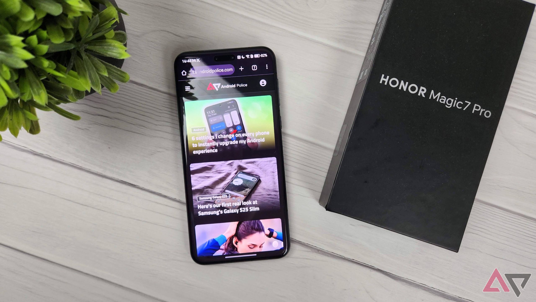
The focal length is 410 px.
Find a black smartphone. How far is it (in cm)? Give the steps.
Position in the image: (232, 155)
Edge pixels: (223, 50), (240, 259)
Span in the image = sqrt((240 - 223)**2 + (259 - 50)**2) = 210 px
True span ~ 16.9 cm
Depth = focal length * true span / span in the image = 410 * 16.9 / 210 = 33.0 cm
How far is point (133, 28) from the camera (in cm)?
32.7
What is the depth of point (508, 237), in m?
0.34
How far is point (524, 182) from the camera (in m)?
0.34
